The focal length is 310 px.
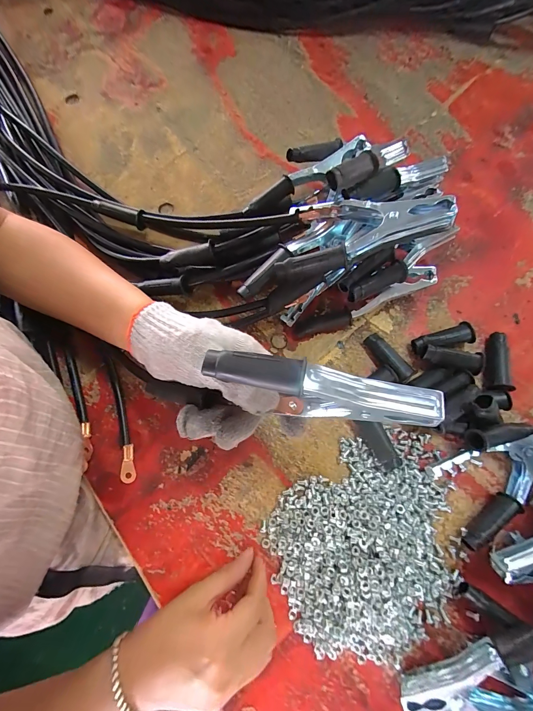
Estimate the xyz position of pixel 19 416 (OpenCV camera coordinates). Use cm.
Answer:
(-13.8, 3.4, 17.1)

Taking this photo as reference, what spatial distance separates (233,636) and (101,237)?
41.2 centimetres

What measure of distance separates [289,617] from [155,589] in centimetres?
13.0

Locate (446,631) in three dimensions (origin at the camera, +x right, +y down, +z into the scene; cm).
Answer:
(16.6, 25.4, 28.2)

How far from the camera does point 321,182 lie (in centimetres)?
33.6

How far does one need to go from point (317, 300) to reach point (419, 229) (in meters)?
0.13

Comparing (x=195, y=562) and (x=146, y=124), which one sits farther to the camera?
(x=146, y=124)

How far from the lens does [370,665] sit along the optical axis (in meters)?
0.28

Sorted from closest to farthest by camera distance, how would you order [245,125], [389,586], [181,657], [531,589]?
[181,657] < [389,586] < [531,589] < [245,125]

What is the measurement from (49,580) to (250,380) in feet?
1.05

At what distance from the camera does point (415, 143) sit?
41.6 cm

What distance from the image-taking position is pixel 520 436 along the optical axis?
0.29 metres

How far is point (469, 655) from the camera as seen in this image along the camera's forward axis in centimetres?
25.1

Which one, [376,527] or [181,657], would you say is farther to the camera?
[376,527]

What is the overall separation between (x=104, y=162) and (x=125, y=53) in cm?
20.5

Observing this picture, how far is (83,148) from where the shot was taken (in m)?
0.43

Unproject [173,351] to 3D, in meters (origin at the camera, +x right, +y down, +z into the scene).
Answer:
(-0.068, -0.003, 0.222)

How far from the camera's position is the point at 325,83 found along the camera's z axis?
0.45 meters

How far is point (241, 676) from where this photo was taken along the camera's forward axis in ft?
0.73

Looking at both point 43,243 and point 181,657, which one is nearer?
point 181,657

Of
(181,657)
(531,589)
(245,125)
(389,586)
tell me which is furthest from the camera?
(245,125)

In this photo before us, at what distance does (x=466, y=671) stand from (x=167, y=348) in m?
0.35

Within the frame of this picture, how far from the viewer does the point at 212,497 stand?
313mm
